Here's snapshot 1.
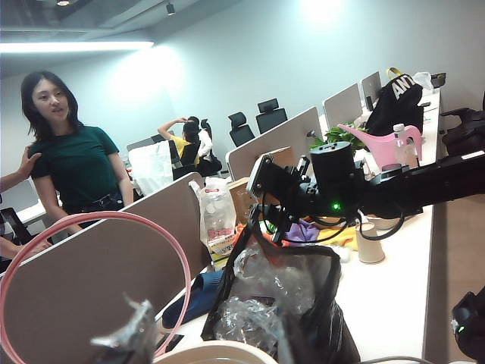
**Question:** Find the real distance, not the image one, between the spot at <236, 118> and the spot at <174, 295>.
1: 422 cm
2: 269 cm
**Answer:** 2

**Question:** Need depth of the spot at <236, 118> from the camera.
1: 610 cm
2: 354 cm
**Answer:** 2

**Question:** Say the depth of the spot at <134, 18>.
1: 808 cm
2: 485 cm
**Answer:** 2

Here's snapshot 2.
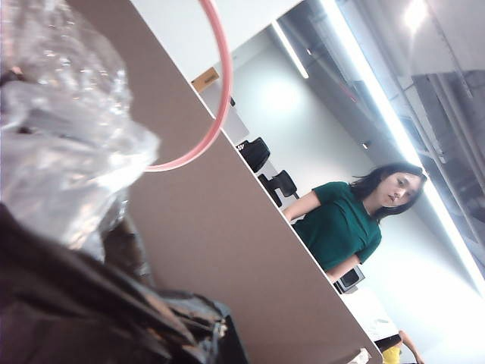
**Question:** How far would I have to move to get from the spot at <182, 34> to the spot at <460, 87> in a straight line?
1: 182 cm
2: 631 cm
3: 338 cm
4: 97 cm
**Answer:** 3

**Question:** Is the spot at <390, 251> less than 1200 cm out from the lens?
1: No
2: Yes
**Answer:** 2

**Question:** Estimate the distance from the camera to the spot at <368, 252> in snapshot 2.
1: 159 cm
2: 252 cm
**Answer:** 1

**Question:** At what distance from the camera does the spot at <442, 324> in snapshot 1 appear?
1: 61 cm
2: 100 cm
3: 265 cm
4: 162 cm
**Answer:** 4

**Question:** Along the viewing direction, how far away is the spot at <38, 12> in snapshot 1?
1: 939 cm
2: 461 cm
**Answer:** 2

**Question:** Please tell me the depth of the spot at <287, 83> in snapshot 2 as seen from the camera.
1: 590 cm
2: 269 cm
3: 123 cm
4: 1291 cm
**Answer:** 1

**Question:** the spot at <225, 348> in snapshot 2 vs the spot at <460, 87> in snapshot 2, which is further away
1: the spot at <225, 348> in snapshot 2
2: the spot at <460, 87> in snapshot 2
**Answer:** 2

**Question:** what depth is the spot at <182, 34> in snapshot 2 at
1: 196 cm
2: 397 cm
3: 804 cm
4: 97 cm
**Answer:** 1

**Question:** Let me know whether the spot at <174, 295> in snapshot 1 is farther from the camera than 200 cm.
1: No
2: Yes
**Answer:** 1

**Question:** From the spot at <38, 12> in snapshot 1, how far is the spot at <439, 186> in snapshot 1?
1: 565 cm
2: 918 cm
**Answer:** 1

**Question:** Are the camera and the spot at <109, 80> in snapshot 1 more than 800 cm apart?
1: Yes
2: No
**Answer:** 2

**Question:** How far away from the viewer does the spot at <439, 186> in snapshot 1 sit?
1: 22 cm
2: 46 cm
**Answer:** 2

